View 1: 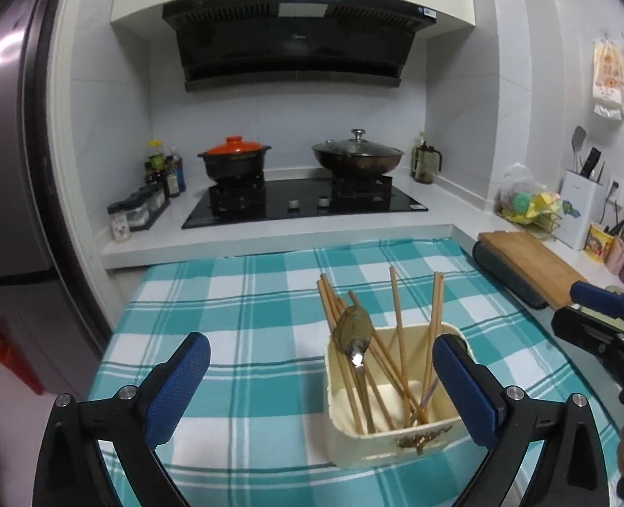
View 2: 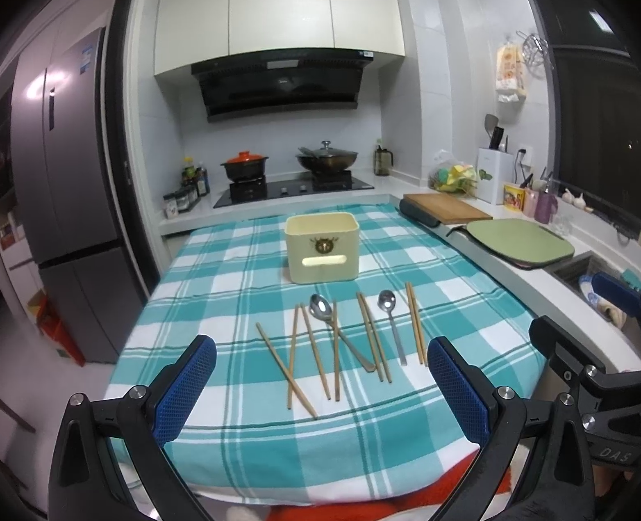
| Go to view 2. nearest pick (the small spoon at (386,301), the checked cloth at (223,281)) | the small spoon |
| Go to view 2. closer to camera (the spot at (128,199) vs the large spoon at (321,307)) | the large spoon at (321,307) |
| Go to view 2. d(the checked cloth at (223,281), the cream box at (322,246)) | 0.266 m |
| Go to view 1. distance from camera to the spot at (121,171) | 0.687 m |
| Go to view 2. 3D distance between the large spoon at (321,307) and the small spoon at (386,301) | 0.126 m |
